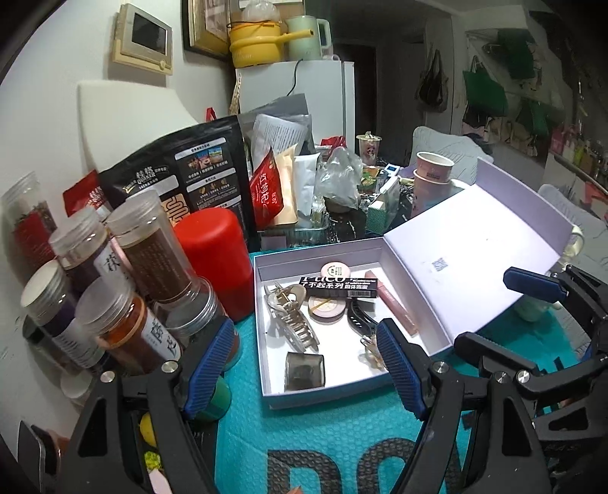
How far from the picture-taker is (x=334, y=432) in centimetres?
21.0

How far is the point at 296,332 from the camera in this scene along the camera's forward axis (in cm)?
30.3

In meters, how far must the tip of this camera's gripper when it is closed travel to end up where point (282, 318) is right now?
0.178

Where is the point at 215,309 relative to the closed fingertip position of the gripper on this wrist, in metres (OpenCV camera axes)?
(-0.097, 0.024, 0.113)

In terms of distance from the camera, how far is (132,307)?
0.144 meters

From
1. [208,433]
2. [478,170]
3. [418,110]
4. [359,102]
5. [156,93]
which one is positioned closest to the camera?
[208,433]

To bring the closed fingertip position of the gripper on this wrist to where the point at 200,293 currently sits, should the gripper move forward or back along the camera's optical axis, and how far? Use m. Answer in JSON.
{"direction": "forward", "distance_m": 0.109}

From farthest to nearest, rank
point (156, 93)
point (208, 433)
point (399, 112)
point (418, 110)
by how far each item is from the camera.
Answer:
point (399, 112), point (418, 110), point (156, 93), point (208, 433)

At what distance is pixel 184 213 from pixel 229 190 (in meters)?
0.083

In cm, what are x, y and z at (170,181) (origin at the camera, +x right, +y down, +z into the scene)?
(-19.7, -11.2, 29.5)

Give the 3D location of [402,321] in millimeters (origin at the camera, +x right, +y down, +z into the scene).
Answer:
(147, 94, 310)

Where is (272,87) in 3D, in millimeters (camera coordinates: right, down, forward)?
(-128, -712, 788)

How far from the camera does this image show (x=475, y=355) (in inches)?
3.59

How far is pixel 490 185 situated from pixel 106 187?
2.038ft

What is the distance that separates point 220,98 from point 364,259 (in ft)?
2.989

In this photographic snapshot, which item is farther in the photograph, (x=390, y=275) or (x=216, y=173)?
(x=390, y=275)

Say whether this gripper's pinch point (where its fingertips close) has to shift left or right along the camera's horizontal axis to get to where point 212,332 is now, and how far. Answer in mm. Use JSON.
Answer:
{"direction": "left", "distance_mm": 42}

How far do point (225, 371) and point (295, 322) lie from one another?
0.121 metres

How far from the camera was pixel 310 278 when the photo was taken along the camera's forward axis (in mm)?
359

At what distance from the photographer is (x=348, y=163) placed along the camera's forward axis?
49.0 cm

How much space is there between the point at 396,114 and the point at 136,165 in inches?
128.68

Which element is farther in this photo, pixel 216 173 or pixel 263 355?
pixel 216 173

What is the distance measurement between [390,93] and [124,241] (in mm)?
3584

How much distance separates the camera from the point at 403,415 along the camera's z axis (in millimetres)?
213

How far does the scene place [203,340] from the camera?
0.092 meters

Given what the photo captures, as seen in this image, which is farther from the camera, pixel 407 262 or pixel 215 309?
pixel 407 262

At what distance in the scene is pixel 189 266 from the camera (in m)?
0.231
